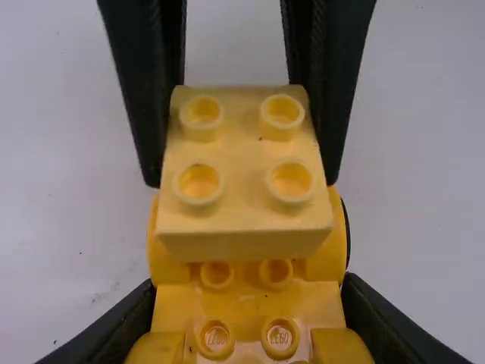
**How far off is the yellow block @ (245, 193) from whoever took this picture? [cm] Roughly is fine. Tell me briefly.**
The range from the camera to the yellow block @ (245, 193) is 6 cm.

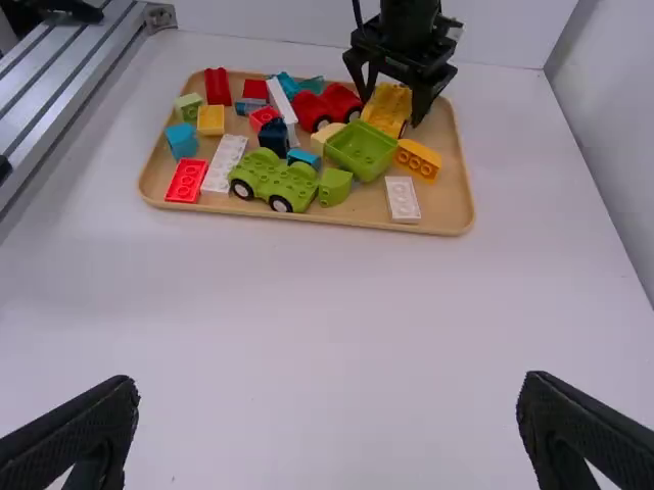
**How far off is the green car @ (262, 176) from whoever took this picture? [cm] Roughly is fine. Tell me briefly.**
The range from the camera to the green car @ (262, 176) is 44 cm.

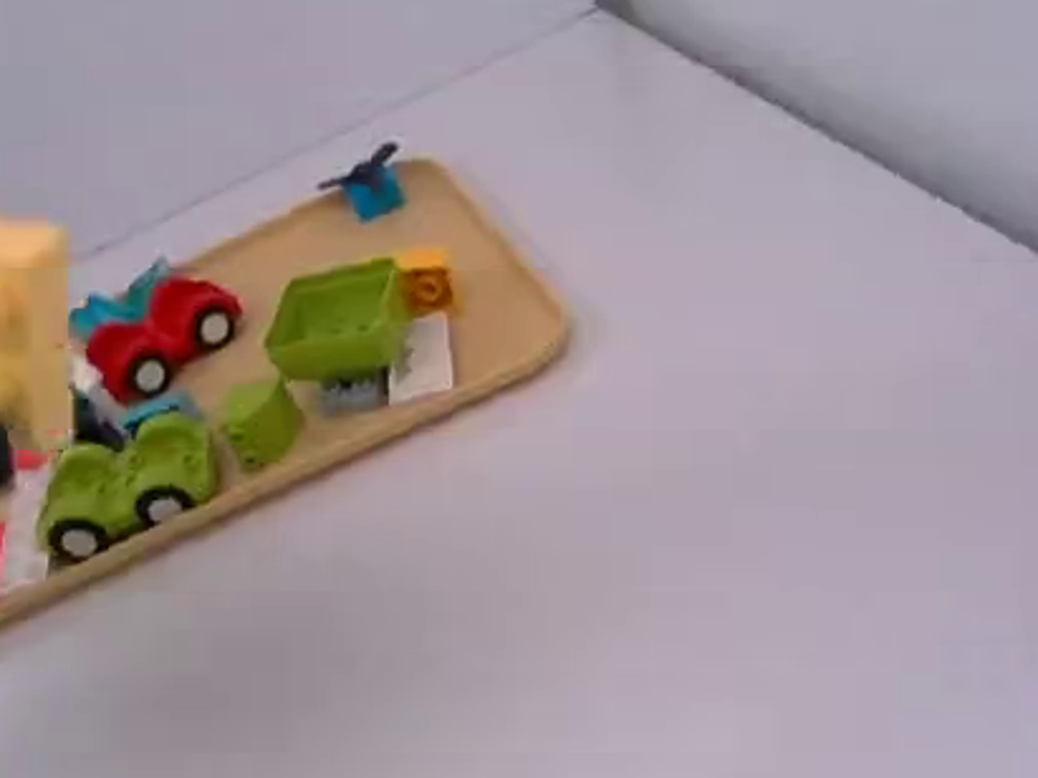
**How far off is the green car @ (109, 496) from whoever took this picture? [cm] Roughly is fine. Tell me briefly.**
The range from the camera to the green car @ (109, 496) is 49 cm.

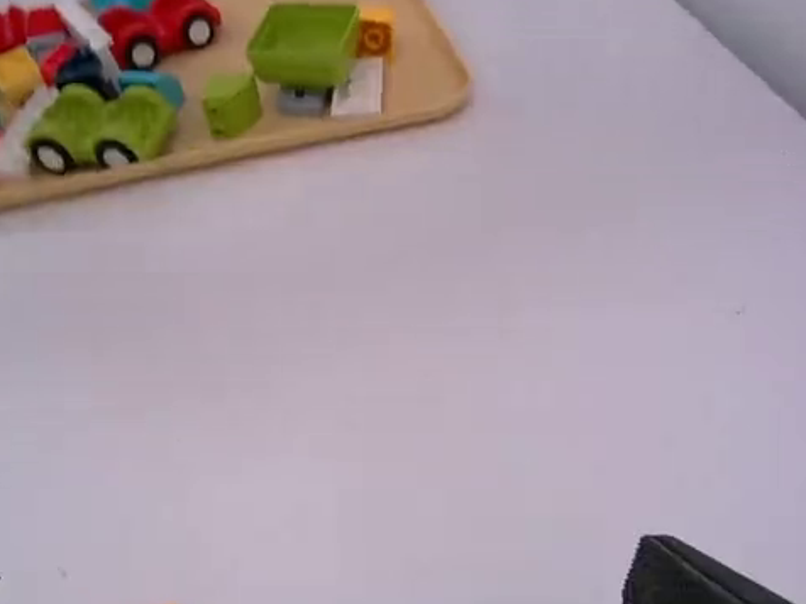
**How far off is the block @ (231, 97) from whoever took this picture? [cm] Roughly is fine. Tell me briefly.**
The range from the camera to the block @ (231, 97) is 43 cm.

